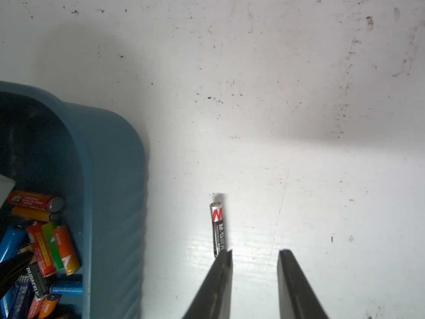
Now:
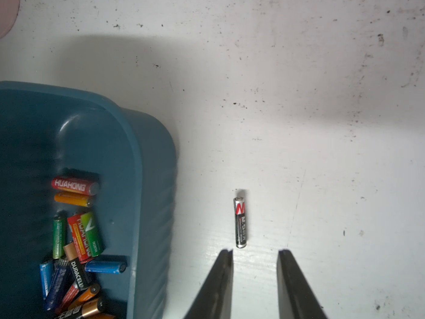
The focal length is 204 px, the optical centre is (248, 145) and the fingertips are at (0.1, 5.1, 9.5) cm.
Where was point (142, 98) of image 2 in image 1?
[105, 93]
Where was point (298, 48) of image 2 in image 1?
[278, 34]
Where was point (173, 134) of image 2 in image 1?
[141, 133]
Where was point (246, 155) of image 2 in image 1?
[223, 155]
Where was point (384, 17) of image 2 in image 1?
out of view
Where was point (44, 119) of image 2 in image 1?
out of view
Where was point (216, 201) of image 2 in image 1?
[192, 207]
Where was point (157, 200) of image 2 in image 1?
[124, 205]
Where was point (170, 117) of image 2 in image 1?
[138, 114]
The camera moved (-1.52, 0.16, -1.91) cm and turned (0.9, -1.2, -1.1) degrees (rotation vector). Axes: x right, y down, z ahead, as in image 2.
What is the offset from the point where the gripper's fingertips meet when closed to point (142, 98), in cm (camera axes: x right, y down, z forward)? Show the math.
Match in image 1: (105, 93)
Lens distortion: small
Corrected for the turn = (105, 93) rotated by (-0.9, 1.2, 1.1) degrees = (113, 94)
Shift in x = 113 − 142 = -29 px
Pixels from centre = 113 − 248 = -135 px
Depth = (focal length × move right − pixels from centre × move ahead) / shift = (204 × (-1.52) − (-135) × (-1.91)) / (-29) = (-310.08 − 257.85) / (-29) = -567.93 / (-29) = 19.6 cm
Right of the camera ≈ -10.3 cm
Down from the camera ≈ -4.3 cm
Offset = (right, down, depth) − fingertips = (-10.3, -4.3, 19.6) − (0.1, 5.1, 9.5) = (-10.4, -9.4, 10.1) cm
Is that point where the fingertips would close? no
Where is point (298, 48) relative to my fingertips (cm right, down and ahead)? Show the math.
Match in image 1: (278, 34)
Lens distortion: small
Corrected for the turn = (278, 34) rotated by (-0.9, 1.2, 1.1) degrees = (284, 38)
Shift in x = 284 − 298 = -14 px
Pixels from centre = 284 − 248 = 36 px
Depth = (focal length × move right − pixels from centre × move ahead) / shift = (204 × (-1.52) − 36 × (-1.91)) / (-14) = (-310.08 − (-68.76)) / (-14) = -241.32 / (-14) = 17.2 cm
Right of the camera ≈ 4.2 cm
Down from the camera ≈ -7.6 cm
Offset = (right, down, depth) − fingertips = (4.2, -7.6, 17.2) − (0.1, 5.1, 9.5) = (4.1, -12.7, 7.7) cm
Is that point where the fingertips would close? no
